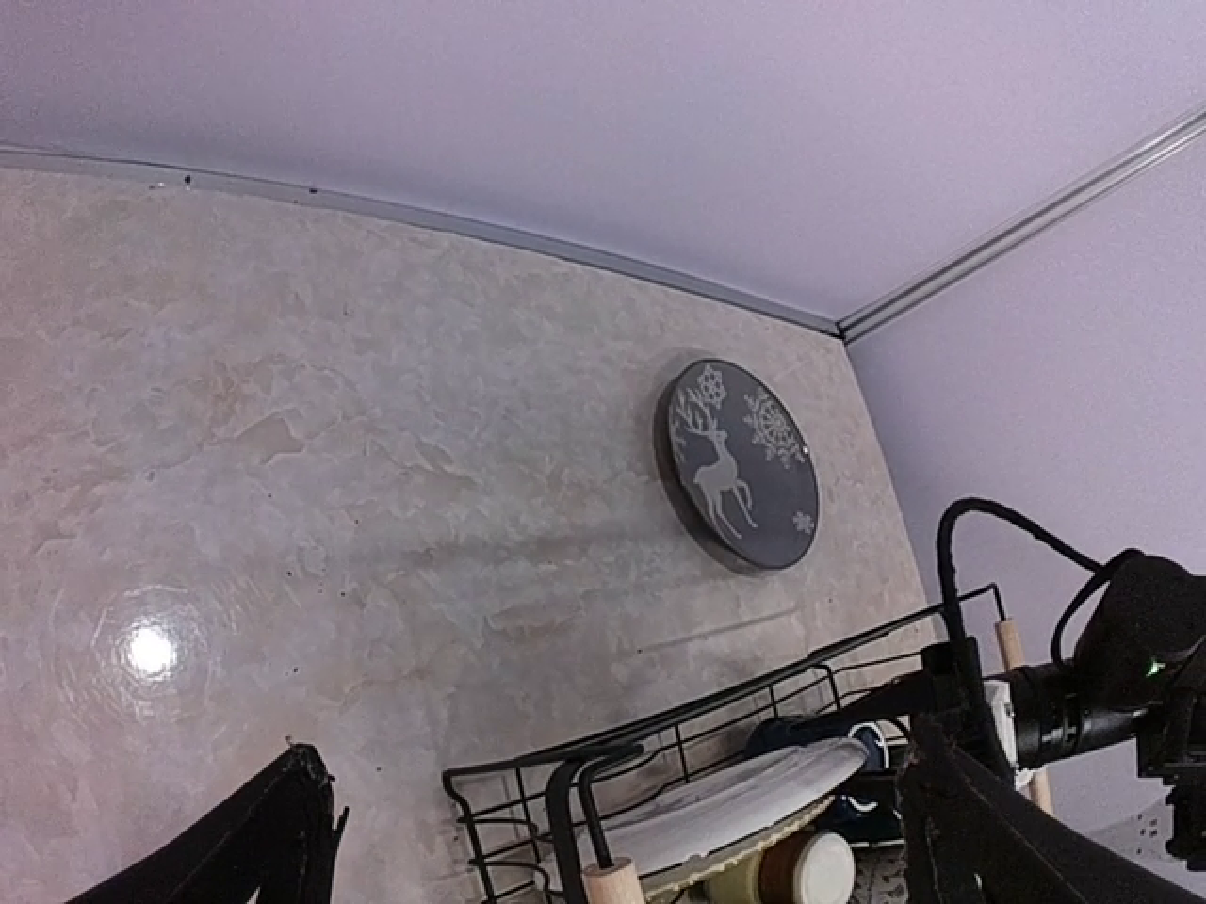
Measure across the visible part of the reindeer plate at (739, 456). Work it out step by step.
Actual size ≈ 21.3 cm
Edges: (687, 369), (796, 562)
Size in the image = √((796 − 687)² + (562 − 369)²) = 222 px
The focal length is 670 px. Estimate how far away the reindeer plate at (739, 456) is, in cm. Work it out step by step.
Depth = focal length × actual size / size in the image = 670 × 21.3 / 222 = 64.3 cm
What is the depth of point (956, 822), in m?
0.073
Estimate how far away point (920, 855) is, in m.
0.082
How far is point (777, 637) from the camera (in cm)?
58.4
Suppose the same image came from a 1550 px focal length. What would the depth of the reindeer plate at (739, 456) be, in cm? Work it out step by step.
Depth = focal length × actual size / size in the image = 1550 × 21.3 / 222 = 148.7 cm
